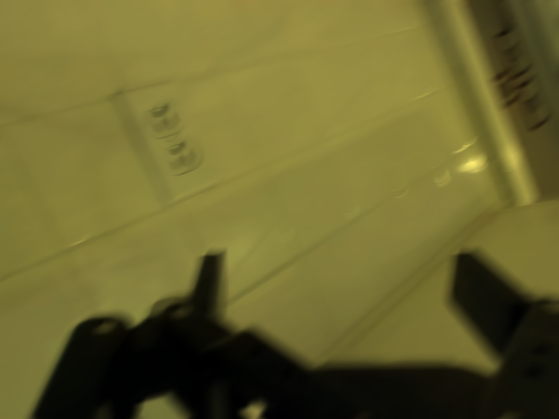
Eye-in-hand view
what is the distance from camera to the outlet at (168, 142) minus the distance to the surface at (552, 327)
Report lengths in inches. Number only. 13.1
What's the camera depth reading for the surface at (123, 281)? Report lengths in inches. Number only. 15.5
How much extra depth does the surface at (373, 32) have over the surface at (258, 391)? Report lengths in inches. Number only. 23.1
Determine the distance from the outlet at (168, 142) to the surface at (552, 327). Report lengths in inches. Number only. 15.4
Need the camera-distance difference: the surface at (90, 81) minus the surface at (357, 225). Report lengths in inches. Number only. -7.4
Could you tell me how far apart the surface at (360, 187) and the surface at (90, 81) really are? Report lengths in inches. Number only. 14.4
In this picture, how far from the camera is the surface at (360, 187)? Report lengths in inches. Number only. 23.8
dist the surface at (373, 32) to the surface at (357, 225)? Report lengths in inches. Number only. 12.2
